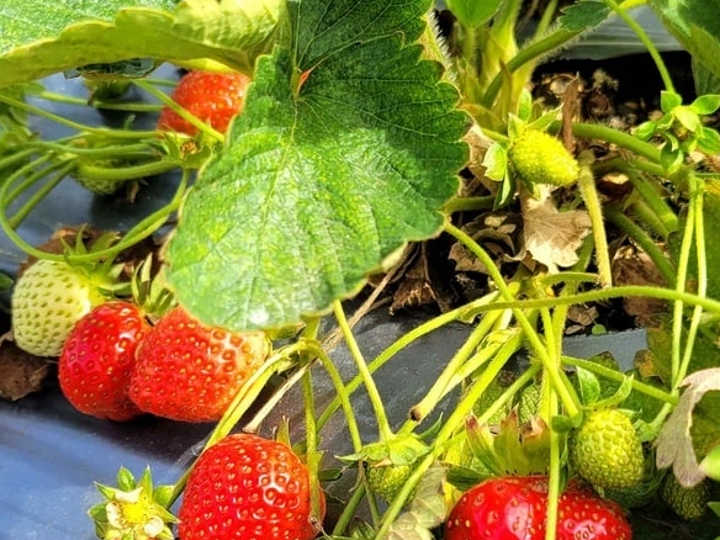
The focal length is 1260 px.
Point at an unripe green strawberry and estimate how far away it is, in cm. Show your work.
Position in the image: (51, 303)
Edges: (21, 349), (77, 268)
Apparent size = √((77 - 21)² + (349 - 268)²) = 98 px
Real size ≈ 2.8 cm
Distance from the camera = focal length · real size / apparent size = 1260 · 2.8 / 98 = 36.0 cm
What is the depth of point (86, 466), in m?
0.350
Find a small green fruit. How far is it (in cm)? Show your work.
Position in the image: (608, 451)
Edges: (596, 407), (620, 492)
Apparent size = √((620 - 596)² + (492 - 407)²) = 88 px
Real size ≈ 1.7 cm
Distance from the camera = focal length · real size / apparent size = 1260 · 1.7 / 88 = 24.3 cm
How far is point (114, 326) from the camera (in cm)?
33.7
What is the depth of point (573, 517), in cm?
25.2
